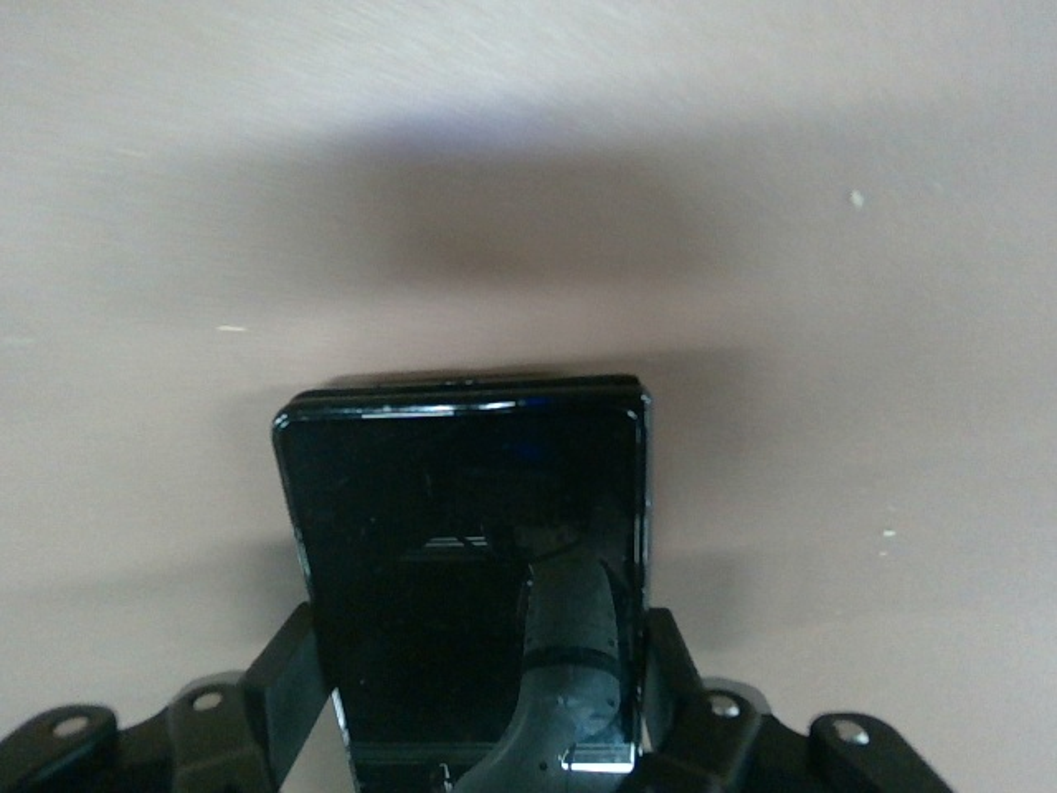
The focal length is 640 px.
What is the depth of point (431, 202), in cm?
12.1
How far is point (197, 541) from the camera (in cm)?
15.0
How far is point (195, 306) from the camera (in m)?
0.13
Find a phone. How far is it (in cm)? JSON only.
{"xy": [471, 529], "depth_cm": 12.7}
